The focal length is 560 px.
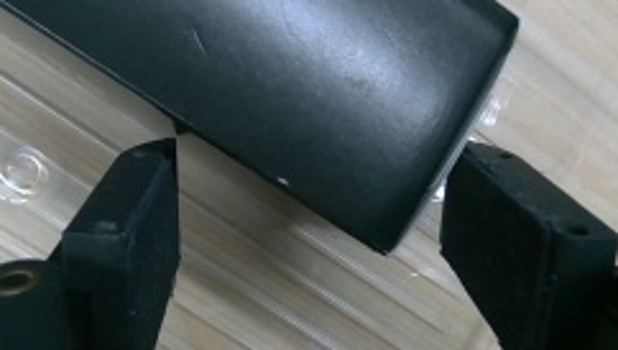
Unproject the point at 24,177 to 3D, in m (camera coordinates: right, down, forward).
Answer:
(-0.069, 0.001, 0.130)

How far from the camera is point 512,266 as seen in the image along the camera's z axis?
0.08 meters

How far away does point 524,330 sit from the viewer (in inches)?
3.14

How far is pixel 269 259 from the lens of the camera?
146 mm

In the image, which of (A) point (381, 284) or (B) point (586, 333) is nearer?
(B) point (586, 333)

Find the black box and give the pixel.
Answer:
(210, 3)

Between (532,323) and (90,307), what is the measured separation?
0.193ft

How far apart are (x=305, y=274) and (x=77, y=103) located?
0.241ft

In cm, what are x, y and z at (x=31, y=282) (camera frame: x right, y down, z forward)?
(-3.4, 1.3, 6.5)

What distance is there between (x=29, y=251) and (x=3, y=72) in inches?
1.74

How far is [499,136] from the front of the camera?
16.9cm

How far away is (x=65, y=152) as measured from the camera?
5.22 inches

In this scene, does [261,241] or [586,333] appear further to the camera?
[261,241]

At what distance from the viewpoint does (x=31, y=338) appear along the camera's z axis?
0.06 meters

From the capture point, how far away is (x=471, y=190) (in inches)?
3.75

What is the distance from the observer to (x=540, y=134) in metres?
0.17

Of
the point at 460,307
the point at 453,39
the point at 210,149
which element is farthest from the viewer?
the point at 460,307

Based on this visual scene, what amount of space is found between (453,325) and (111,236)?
0.12 meters
